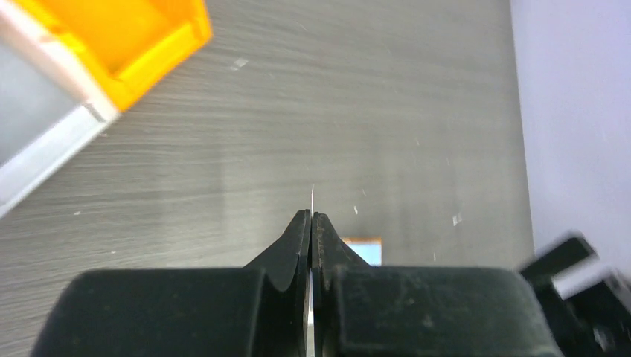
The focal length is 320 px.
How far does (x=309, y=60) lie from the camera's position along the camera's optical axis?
42.7 centimetres

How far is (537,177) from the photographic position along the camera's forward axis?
74.2cm

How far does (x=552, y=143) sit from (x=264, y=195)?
692 mm

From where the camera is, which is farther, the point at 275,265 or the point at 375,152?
the point at 375,152

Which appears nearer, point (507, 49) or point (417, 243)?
point (417, 243)

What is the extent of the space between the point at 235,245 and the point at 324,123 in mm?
196

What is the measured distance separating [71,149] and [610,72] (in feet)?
2.92

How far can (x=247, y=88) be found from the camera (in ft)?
1.23

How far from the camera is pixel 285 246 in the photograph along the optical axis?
100 millimetres

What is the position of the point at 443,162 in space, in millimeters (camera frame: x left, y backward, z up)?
(-225, -566, 30)

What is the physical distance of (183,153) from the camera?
331 mm

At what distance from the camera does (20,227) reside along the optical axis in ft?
0.84

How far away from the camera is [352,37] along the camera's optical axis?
0.47 m

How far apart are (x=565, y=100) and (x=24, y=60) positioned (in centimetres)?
90.1

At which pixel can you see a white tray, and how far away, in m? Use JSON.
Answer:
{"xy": [45, 141], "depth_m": 0.237}

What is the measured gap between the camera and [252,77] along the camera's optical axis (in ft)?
1.25

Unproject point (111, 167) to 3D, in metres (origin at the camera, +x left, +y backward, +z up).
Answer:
(0.189, -0.295, 0.011)
